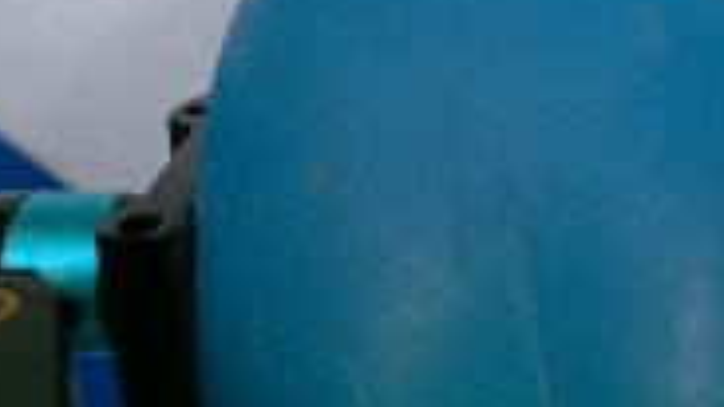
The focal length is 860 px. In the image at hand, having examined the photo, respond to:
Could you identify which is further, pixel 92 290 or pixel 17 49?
pixel 17 49

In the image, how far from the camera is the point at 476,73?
0.245 feet

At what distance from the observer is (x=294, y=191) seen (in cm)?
7.5

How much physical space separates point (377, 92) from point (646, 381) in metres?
0.033

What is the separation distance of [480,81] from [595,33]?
0.039ft

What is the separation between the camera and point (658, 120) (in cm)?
7.2

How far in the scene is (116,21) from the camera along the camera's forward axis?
0.279 m

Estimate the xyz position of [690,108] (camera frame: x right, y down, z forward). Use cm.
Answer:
(2.9, -0.8, 7.3)

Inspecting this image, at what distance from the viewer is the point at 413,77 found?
7.6cm

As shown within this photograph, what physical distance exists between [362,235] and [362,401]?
13 millimetres

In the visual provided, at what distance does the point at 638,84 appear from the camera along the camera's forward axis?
73 millimetres

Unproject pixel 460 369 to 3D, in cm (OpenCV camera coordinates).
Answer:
(0.8, 1.2, 6.6)

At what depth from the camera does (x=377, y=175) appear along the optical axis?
0.073m

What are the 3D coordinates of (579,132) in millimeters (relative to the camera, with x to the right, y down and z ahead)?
(19, -6, 71)

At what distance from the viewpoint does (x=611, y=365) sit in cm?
6.5

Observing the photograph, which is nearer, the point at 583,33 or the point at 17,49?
the point at 583,33

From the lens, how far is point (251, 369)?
7.3 cm
